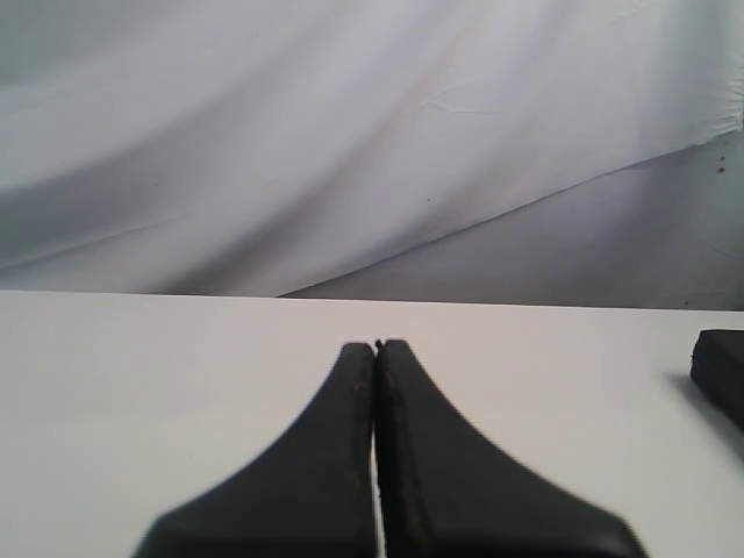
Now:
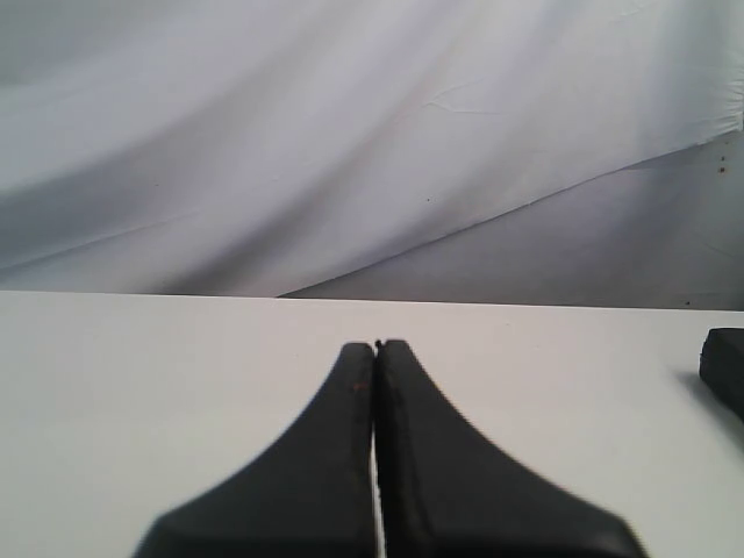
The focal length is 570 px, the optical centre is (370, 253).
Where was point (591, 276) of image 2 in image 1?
[590, 275]
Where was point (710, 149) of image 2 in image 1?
[710, 149]
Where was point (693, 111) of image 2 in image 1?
[692, 111]
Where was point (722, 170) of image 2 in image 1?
[721, 170]
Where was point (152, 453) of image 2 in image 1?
[154, 453]
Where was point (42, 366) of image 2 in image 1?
[45, 366]
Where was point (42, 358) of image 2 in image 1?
[44, 358]
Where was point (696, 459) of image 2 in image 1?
[691, 460]
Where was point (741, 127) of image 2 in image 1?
[740, 127]
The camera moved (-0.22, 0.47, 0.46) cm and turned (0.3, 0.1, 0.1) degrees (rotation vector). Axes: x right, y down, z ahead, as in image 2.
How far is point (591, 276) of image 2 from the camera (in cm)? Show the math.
Match in image 1: (590, 275)
Lens distortion: small
Without the rotation = (590, 275) rotated by (-0.3, -0.1, -0.1) degrees = (589, 278)
Parallax in x = 589 - 591 = -2 px, too small to triangulate
Depth by eye: about 102.7 cm
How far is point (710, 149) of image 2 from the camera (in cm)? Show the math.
Match in image 1: (710, 149)
Lens distortion: small
Without the rotation = (710, 149) rotated by (-0.3, -0.1, -0.1) degrees = (708, 152)
Parallax in y = 152 - 149 = 3 px, too small to triangulate
Depth by eye: about 94.9 cm
